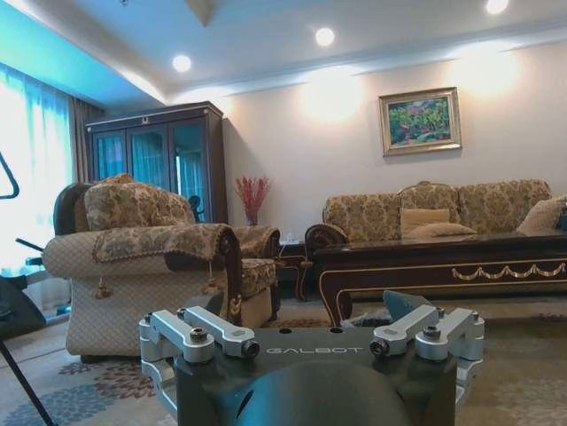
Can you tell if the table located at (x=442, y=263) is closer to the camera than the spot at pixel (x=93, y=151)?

yes

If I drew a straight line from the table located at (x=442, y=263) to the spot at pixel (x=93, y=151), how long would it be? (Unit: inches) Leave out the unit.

158.8

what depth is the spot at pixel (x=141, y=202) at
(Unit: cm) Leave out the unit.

202.1

